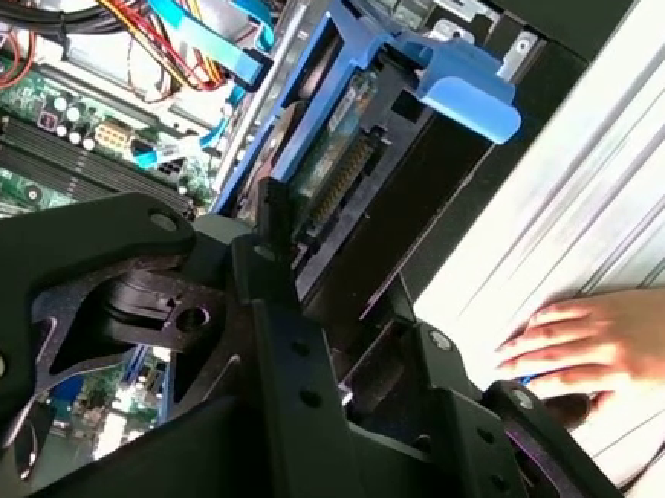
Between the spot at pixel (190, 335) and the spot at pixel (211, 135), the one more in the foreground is the spot at pixel (190, 335).
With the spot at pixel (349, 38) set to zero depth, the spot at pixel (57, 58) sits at 22 centimeters.
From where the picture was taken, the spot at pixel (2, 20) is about 30 centimeters away.
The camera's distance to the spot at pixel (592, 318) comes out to 48 centimeters.
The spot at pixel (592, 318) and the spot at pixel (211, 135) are 32 centimeters apart.
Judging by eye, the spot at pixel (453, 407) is 10 centimeters from the camera.
